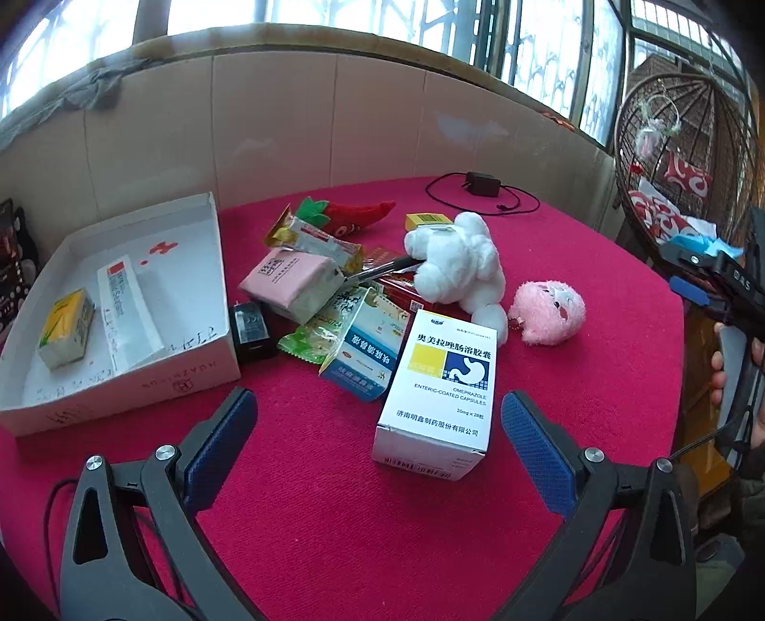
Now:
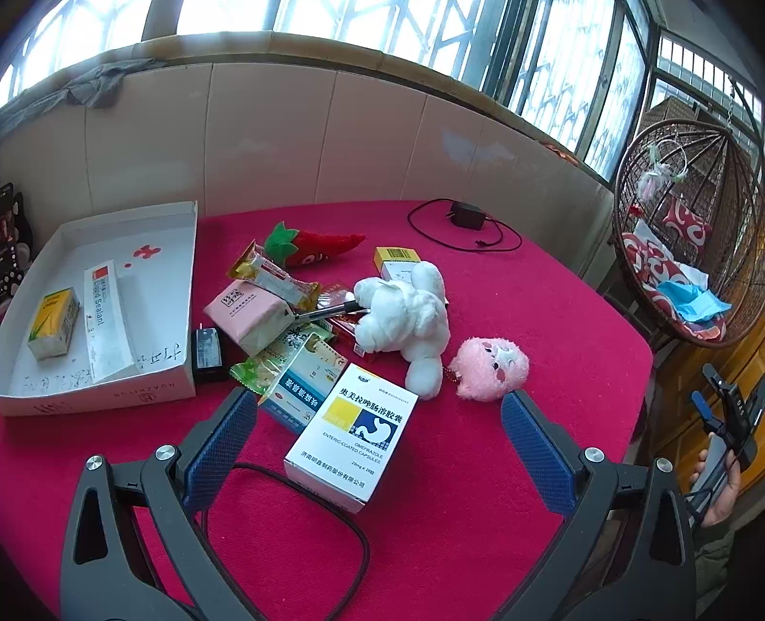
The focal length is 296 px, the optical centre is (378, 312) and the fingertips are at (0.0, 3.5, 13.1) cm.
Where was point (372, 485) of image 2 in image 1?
[486, 430]
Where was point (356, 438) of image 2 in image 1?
[452, 383]
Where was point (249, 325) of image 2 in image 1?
[298, 287]
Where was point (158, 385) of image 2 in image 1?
[195, 367]
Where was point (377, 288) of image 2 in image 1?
[430, 235]
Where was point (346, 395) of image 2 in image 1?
[426, 340]
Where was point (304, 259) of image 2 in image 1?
[337, 230]
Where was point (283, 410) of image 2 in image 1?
[354, 370]
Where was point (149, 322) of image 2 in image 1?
[176, 311]
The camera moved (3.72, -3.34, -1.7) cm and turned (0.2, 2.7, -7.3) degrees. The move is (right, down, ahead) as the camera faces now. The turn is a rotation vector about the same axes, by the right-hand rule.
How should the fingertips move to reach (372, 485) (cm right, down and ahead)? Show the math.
Same point in image 1: (486, 430)
Lens distortion: too large to triangulate
Depth by eye: about 13.7 cm
Right of the camera: about -0.3 cm
Down from the camera: about 9.1 cm
From the fingertips = (right, down, depth) - fingertips = (-0.3, 9.1, 13.7) - (0.0, 3.5, 13.1) = (-0.3, 5.6, 0.6) cm
If I closed now, would that point be between the fingertips? no
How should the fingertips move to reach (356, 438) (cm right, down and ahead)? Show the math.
Same point in image 1: (452, 383)
Lens distortion: small
Without the rotation = (452, 383) rotated by (-0.2, -2.7, 7.3) degrees = (428, 391)
Shift in x = 428 - 356 = 72 px
Pixels from centre = 428 - 378 = 50 px
Depth = (focal length * move right - pixels from centre * move ahead) / shift = (296 * 3.72 - 50 * (-1.7)) / 72 = (1101.12 - (-85)) / 72 = 1186.12 / 72 = 16.5 cm
Right of the camera: about -1.3 cm
Down from the camera: about 7.5 cm
From the fingertips = (right, down, depth) - fingertips = (-1.3, 7.5, 16.5) - (0.0, 3.5, 13.1) = (-1.3, 4.0, 3.4) cm
If I closed now, would that point be between the fingertips? no
